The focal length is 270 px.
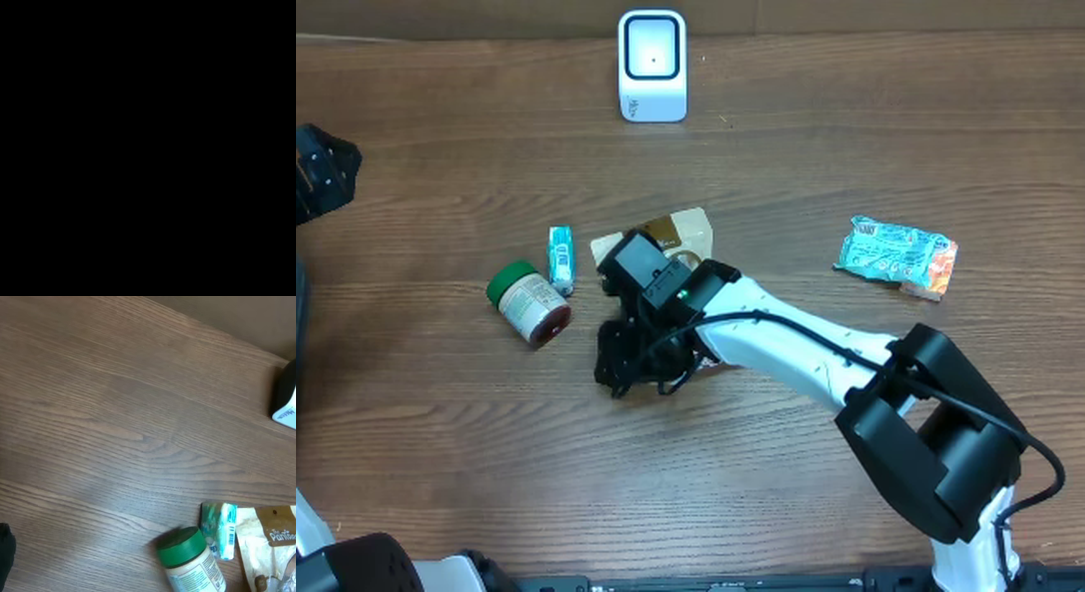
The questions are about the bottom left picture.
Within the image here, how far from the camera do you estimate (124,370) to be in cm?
44.1

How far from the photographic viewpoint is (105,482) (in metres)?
0.39

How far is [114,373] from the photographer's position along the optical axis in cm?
43.5

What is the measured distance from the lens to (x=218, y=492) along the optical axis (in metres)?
0.44

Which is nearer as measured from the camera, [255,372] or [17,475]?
[17,475]

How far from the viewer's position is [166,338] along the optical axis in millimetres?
478

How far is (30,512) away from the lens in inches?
13.96

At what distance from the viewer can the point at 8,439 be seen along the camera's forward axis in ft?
1.21

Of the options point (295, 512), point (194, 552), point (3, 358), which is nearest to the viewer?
point (194, 552)

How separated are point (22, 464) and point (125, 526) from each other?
0.17 meters

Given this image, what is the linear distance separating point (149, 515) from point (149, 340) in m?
0.29

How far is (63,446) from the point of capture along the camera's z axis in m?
0.39

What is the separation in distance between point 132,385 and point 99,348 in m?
0.08

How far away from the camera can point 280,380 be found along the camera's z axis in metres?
0.51

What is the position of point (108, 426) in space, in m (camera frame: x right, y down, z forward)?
(-0.062, -0.027, 0.411)

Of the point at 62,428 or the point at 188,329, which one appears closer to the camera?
the point at 62,428

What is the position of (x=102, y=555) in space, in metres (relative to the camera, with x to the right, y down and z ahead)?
(-0.063, 0.154, 0.366)

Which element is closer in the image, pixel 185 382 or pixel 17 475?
pixel 17 475

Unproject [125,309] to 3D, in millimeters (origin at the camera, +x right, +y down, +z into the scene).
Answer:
(-40, -237, 470)

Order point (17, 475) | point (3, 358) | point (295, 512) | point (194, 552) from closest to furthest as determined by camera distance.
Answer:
point (194, 552) → point (17, 475) → point (3, 358) → point (295, 512)

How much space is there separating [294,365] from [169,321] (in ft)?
0.78

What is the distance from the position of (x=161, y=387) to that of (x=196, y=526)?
0.754 ft

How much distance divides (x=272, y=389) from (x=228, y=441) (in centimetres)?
15.3
